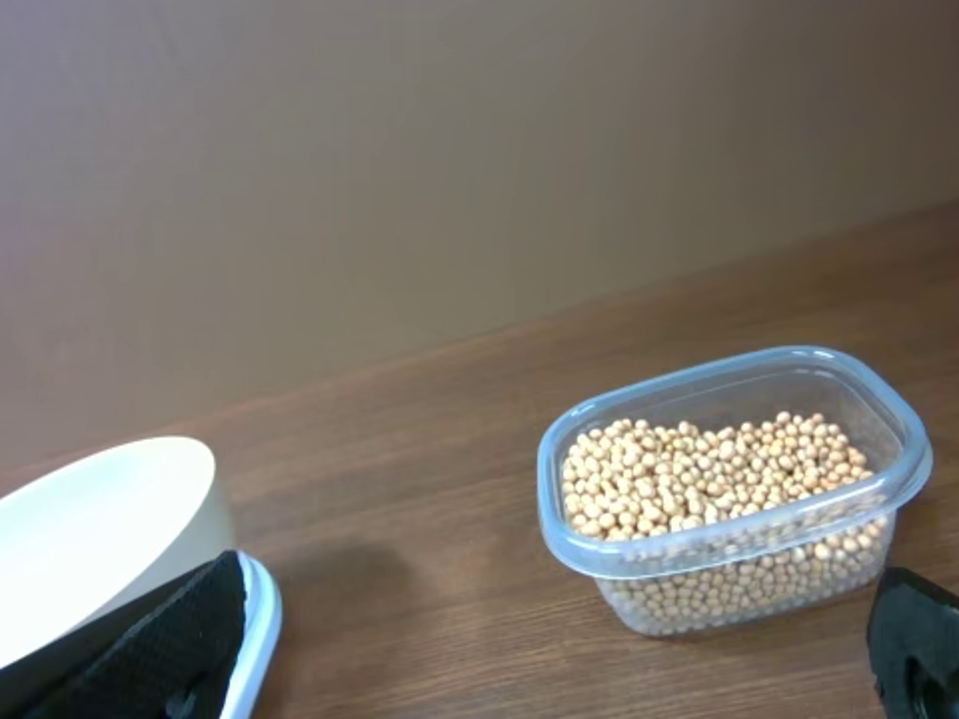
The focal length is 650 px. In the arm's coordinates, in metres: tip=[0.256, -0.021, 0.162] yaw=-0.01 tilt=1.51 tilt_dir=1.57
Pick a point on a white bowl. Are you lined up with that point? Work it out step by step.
White bowl: at (92, 536)
Where the gripper would land, going straight down: below the image
Offset right in the image ≈ -0.304 m
Offset up in the image ≈ 0.204 m
Image right, in the arm's axes = (cos(yaw), sin(yaw)) = (cos(-0.01), sin(-0.01)) = (1.000, -0.010)
Image up, in the arm's axes = (-sin(yaw), cos(yaw)) = (0.010, 1.000)
Move = offset right × image right + offset up × image up = -0.304 × (1.000, -0.010) + 0.204 × (0.010, 1.000) = (-0.302, 0.207) m
Target = tip + move = (0.256, -0.021) + (-0.302, 0.207) = (-0.046, 0.186) m
Length of the move = √((-0.302)² + 0.207²) = 0.366 m
Lined up (within 0.02 m)? 0.366 ≥ 0.02, so no
